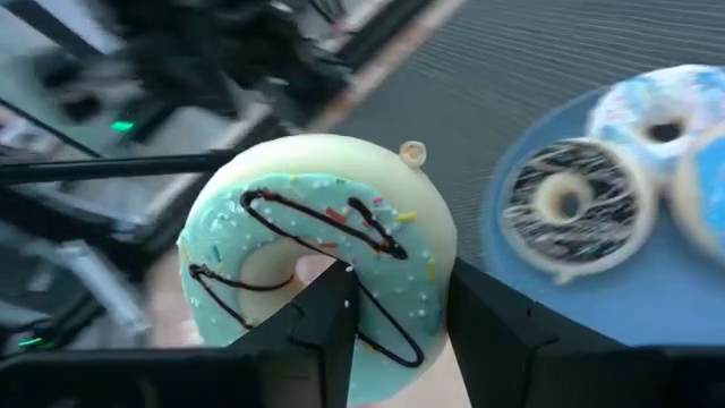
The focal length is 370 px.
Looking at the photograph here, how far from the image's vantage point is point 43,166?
1.401 feet

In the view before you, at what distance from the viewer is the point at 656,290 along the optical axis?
20.5cm

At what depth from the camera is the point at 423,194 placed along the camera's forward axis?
0.297 ft

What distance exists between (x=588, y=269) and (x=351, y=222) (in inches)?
7.13

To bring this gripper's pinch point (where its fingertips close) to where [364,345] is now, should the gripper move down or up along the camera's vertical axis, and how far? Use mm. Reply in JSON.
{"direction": "down", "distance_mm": 18}

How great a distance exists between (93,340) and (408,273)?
641 millimetres

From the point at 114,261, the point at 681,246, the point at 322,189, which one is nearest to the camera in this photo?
the point at 322,189

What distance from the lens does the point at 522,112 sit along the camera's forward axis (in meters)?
0.33

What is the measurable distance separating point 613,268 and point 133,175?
0.52 meters

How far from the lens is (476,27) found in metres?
0.44

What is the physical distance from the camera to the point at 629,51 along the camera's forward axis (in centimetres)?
30.6

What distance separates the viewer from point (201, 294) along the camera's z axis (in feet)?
0.34

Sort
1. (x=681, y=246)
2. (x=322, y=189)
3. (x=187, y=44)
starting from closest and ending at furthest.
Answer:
(x=322, y=189) → (x=681, y=246) → (x=187, y=44)

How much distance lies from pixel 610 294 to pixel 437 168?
0.592 ft

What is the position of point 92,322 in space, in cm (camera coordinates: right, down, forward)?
(-42.8, 18.3, 57.6)

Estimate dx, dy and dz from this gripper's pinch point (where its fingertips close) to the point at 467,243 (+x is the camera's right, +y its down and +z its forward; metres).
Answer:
(0.072, 0.011, 0.184)

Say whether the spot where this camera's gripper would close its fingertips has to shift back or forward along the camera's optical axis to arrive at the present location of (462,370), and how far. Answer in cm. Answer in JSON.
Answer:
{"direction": "back", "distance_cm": 2.0}

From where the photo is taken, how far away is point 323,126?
1.682 ft

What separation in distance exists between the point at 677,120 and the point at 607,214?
0.265 feet

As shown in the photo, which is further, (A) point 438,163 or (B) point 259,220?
(A) point 438,163

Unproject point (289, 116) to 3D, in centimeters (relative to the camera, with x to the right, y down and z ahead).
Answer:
(-11.1, -13.4, 55.0)

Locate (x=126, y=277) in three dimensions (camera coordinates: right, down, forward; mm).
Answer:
(-342, 102, 527)

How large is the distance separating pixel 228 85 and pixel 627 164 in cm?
26.6

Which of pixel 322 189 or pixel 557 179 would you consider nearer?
pixel 322 189

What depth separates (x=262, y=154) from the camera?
9.1 centimetres

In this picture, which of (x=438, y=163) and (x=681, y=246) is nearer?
(x=681, y=246)

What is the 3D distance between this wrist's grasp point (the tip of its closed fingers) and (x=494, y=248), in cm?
15.6
